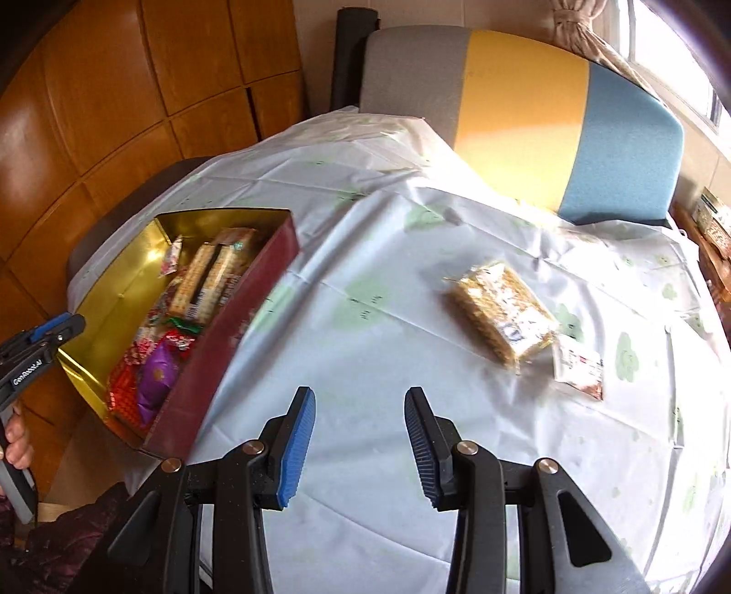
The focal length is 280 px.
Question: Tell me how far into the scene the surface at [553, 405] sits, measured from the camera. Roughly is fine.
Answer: 0.20 metres

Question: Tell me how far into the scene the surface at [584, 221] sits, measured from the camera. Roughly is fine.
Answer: 0.62 metres

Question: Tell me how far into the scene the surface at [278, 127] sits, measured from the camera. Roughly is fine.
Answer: 1.10 metres

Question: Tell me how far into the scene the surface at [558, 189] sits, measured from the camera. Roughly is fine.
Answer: 0.62 metres

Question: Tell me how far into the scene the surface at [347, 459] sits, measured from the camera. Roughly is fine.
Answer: 0.19 metres

